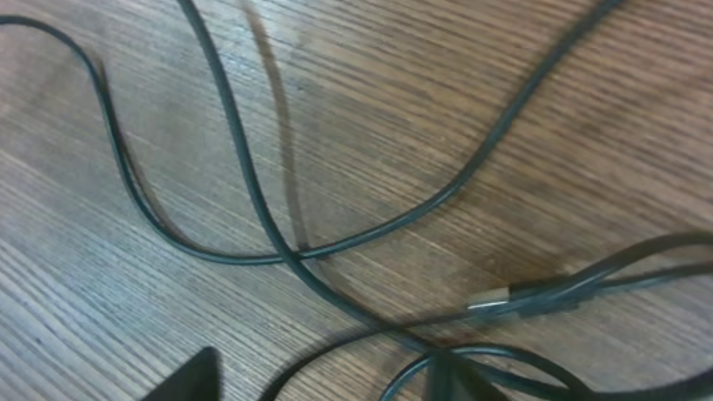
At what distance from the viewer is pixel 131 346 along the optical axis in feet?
0.590

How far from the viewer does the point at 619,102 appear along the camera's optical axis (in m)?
0.133

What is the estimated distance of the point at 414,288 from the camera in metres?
0.149

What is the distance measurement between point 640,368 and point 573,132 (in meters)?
0.071

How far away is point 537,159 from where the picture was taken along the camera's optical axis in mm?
139

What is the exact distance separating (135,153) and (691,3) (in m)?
0.192

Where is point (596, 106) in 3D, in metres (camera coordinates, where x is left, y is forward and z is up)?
(-0.070, 0.134, 0.027)

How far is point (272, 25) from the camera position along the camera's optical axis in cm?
16.0

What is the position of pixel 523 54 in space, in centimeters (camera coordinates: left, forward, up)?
(-5.0, 13.9, 4.4)

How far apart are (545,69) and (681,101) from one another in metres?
0.037

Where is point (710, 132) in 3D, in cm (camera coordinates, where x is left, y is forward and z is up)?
(-9.7, 12.7, 1.8)

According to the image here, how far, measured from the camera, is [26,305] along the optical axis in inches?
7.66

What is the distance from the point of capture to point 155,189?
0.573 ft

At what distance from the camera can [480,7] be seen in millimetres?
142

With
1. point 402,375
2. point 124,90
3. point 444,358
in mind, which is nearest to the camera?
point 444,358

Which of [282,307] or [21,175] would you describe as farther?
[21,175]

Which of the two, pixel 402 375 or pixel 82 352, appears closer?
pixel 402 375

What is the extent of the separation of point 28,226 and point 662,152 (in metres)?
0.245

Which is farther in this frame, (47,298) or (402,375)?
(47,298)

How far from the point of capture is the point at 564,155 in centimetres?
13.7

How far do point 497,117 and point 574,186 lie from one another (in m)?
0.031

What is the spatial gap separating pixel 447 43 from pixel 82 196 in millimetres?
160

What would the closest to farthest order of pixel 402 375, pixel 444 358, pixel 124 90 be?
pixel 444 358
pixel 402 375
pixel 124 90
